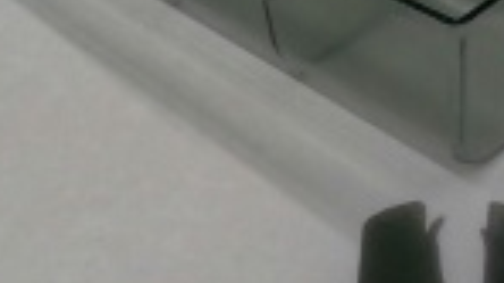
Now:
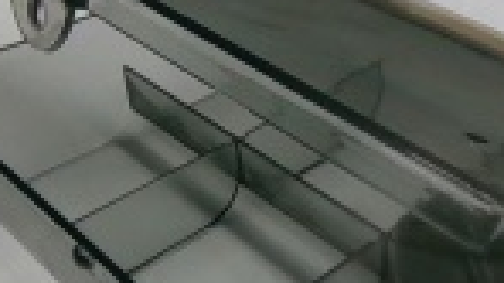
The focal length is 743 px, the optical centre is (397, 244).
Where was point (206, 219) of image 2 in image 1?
out of view
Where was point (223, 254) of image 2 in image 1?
out of view
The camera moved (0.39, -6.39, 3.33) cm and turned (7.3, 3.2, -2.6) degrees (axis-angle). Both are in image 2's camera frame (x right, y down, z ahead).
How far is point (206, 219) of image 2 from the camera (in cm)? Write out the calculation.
Match in image 1: out of view, so can't triangulate
Depth by eye ~ 22.1 cm
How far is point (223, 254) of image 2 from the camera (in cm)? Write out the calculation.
Match in image 1: out of view, so can't triangulate
Depth by eye ~ 21.2 cm
